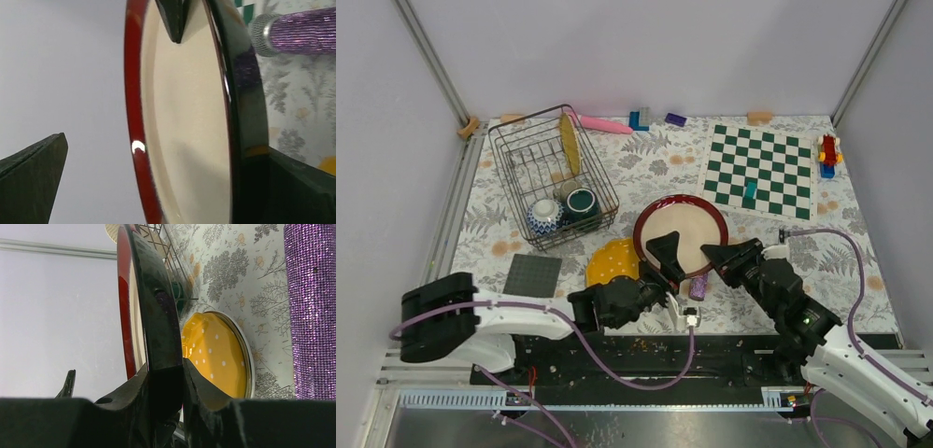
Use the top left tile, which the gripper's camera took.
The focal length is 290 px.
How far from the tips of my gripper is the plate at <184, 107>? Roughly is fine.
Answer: That's about 1 inch.
